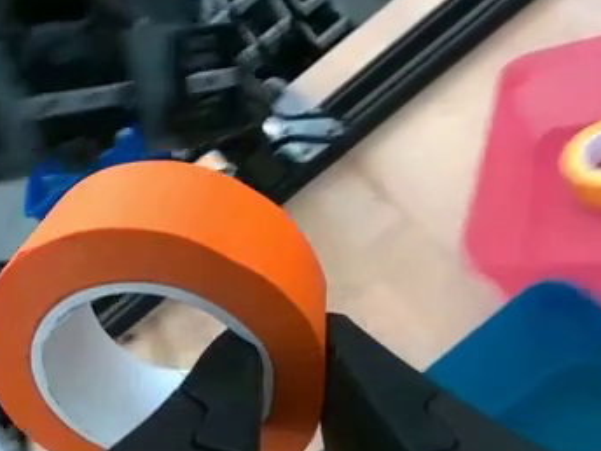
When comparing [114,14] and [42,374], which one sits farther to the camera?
[114,14]

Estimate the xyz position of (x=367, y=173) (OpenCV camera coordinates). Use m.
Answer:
(0.061, -0.048, 0.547)

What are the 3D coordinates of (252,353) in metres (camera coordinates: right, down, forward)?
(-0.008, 0.020, 0.086)

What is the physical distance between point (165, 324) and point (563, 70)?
0.403 metres

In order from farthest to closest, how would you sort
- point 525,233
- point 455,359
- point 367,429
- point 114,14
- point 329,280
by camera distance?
1. point 329,280
2. point 525,233
3. point 455,359
4. point 114,14
5. point 367,429

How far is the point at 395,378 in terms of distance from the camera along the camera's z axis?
79mm

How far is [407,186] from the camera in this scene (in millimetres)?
509

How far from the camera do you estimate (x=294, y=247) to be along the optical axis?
0.332 ft

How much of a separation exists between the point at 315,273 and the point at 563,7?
55.2 cm

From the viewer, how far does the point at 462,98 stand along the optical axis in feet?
1.795

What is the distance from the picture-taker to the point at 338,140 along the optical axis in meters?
0.576

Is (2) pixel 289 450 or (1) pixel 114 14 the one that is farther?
(1) pixel 114 14

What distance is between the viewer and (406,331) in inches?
16.33

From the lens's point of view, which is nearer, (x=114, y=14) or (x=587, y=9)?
(x=114, y=14)

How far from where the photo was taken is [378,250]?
477 mm

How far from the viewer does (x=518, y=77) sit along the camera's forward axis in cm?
44.0

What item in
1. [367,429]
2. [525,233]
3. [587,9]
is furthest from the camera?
[587,9]

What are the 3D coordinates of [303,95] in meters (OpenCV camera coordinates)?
(0.001, -0.152, 0.674)

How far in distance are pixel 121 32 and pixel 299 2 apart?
208.2 centimetres

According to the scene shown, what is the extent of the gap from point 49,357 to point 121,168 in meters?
0.037

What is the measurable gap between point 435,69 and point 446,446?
561 millimetres

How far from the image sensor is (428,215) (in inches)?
18.72

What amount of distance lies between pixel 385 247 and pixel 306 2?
6.414 feet
